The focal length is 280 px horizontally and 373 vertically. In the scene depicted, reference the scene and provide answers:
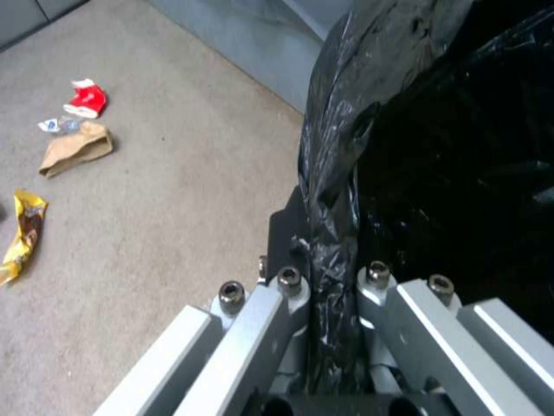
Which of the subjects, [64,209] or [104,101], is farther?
[104,101]

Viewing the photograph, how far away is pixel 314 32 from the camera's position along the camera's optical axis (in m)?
0.490

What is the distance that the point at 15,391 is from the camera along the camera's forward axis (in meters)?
0.483

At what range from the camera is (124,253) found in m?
0.584

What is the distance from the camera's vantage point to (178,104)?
31.72 inches

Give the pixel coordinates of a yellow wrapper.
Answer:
(22, 234)

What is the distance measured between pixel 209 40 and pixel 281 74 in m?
0.358

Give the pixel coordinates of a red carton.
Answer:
(86,100)

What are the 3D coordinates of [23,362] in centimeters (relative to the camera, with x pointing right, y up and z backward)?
(-45.3, -20.0, -50.6)

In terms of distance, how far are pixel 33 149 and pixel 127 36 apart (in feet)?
1.561

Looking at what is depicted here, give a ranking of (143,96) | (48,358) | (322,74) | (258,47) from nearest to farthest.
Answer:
(322,74), (48,358), (258,47), (143,96)

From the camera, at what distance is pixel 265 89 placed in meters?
0.757

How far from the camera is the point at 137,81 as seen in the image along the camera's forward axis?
910 millimetres

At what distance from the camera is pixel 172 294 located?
517 mm

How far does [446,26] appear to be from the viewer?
0.347ft

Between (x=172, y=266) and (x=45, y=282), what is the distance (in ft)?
0.930

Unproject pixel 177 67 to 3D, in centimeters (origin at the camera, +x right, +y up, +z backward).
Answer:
(-31.6, 34.9, -90.3)

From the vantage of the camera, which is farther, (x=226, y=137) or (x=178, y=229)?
(x=226, y=137)

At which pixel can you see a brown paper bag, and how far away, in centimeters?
(75, 149), 72.2 centimeters

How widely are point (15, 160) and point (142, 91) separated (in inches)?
15.12
